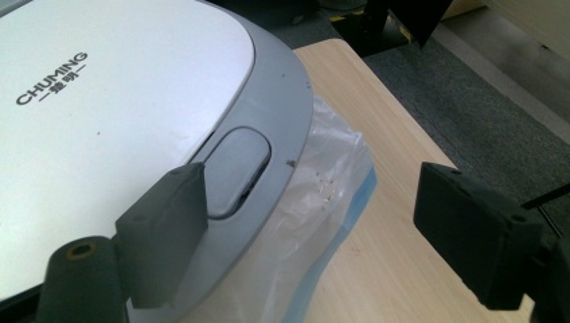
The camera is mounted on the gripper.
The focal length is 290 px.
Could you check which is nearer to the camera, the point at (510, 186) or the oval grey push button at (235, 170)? The oval grey push button at (235, 170).
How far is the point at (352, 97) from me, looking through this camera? 47.6 cm.
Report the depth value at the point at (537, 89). 140.1 cm.
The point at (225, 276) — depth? 10.4 cm.
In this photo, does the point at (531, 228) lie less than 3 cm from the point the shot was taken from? No.
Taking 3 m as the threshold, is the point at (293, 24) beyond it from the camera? No.
